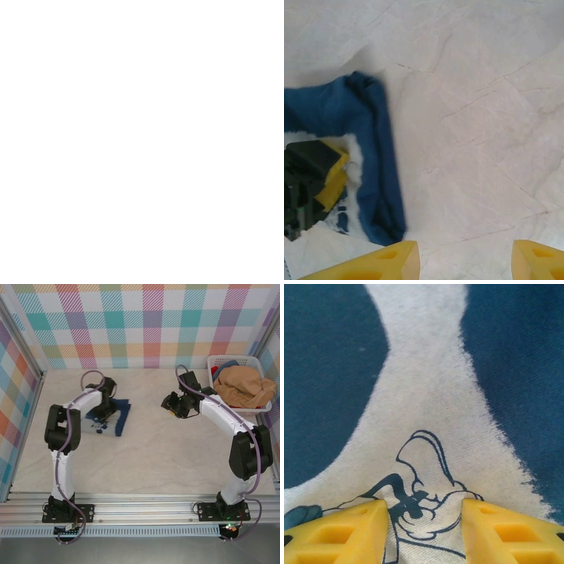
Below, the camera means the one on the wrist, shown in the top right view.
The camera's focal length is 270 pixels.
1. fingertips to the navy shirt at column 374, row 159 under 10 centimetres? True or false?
false
